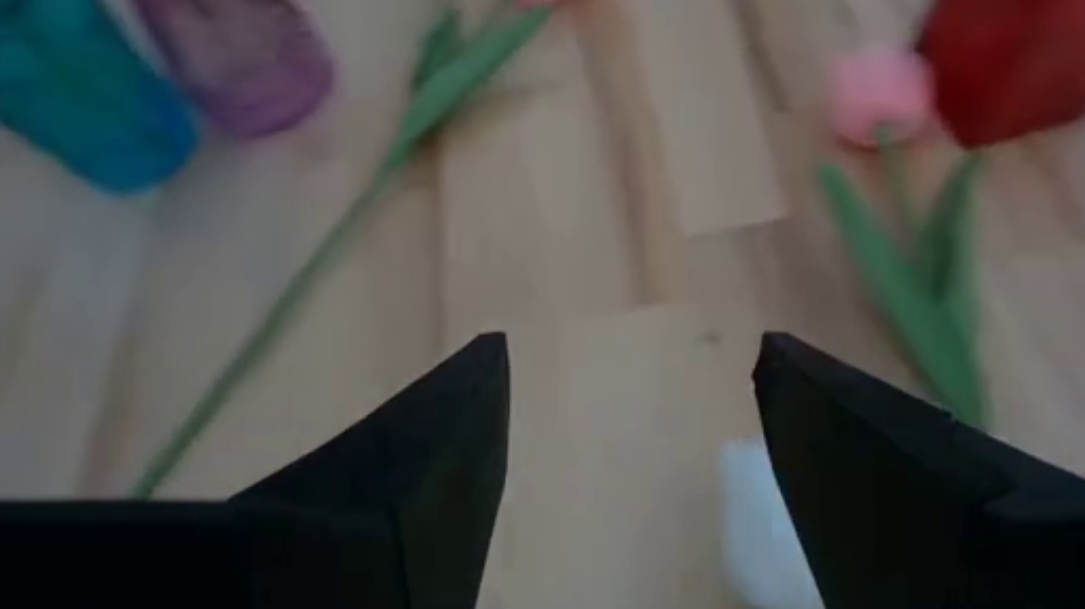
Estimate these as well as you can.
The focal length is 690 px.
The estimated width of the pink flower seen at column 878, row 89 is 3.6 cm.
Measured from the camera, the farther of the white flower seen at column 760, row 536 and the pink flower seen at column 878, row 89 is the pink flower.
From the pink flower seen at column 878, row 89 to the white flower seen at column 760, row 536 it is 15.8 cm.
